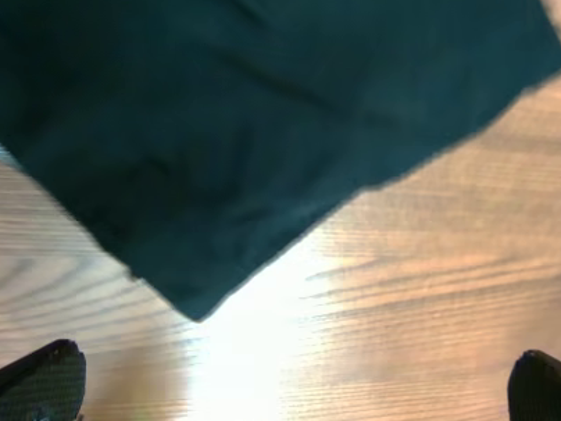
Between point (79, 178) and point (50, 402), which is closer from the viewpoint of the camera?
point (50, 402)

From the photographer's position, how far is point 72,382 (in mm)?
94

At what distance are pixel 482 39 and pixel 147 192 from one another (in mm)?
202

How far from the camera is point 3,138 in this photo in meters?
0.222

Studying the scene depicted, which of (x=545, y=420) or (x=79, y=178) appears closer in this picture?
(x=545, y=420)

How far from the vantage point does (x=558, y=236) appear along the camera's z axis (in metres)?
0.323

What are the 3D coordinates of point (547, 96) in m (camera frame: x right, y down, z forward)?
(0.163, -0.069, 0.266)

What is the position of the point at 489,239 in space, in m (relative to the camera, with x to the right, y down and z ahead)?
(0.148, 0.021, 0.312)

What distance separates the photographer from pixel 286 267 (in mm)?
291

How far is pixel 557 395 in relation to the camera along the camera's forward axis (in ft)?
0.252

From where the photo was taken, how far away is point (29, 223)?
0.246 m

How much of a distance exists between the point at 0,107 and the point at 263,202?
13.8 centimetres

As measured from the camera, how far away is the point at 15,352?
0.285 meters

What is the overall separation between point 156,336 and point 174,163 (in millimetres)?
123

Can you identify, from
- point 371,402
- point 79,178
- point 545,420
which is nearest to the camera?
point 545,420

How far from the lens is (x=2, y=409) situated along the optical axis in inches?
2.83

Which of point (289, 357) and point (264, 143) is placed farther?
point (289, 357)

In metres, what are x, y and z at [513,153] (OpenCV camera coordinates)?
(0.149, -0.036, 0.281)

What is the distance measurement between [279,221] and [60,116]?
0.129 meters

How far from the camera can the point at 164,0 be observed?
207 millimetres

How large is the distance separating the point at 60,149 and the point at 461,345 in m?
0.321

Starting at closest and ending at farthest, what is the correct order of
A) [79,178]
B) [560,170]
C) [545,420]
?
1. [545,420]
2. [79,178]
3. [560,170]

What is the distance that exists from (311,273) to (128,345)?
128mm
